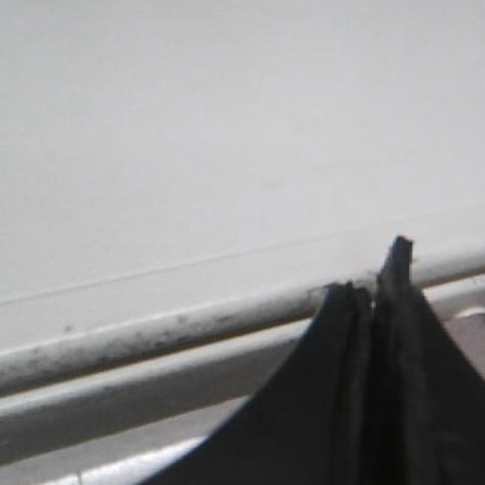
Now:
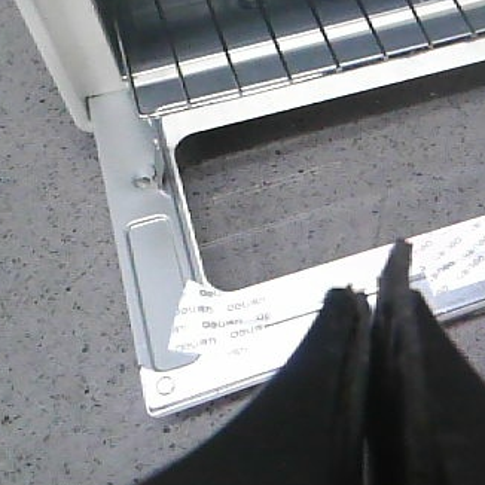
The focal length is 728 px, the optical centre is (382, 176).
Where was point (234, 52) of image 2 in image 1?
out of view
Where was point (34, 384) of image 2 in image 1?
out of view
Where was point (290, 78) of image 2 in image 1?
out of view
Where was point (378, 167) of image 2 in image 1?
out of view
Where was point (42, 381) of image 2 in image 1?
out of view
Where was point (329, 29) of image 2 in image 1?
out of view
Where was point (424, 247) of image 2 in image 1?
out of view
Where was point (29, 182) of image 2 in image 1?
out of view
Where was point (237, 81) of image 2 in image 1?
out of view
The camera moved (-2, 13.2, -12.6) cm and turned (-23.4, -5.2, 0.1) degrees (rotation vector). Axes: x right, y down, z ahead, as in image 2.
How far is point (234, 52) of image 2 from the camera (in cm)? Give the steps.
Match in image 1: out of view, so can't triangulate
Estimated depth: about 37.8 cm
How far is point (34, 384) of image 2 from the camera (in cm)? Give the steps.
Match in image 1: out of view, so can't triangulate
Estimated depth: about 32.0 cm
